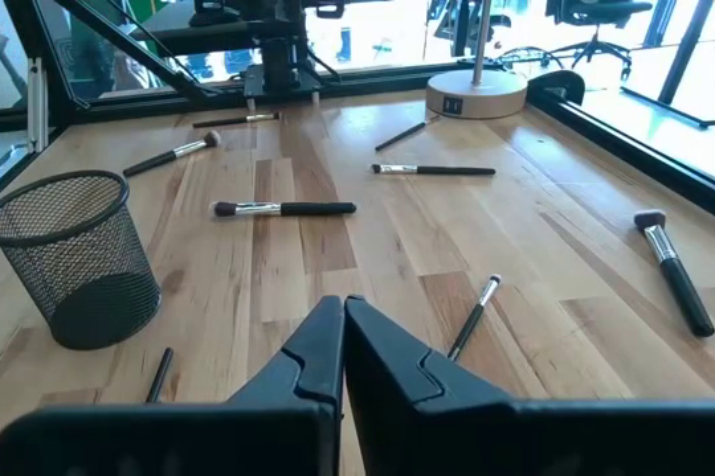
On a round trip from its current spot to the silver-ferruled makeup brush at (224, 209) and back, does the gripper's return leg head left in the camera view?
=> no
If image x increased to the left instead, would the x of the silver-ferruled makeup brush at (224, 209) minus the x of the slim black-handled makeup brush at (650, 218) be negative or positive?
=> positive
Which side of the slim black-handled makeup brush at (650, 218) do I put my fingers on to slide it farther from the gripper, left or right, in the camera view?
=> left
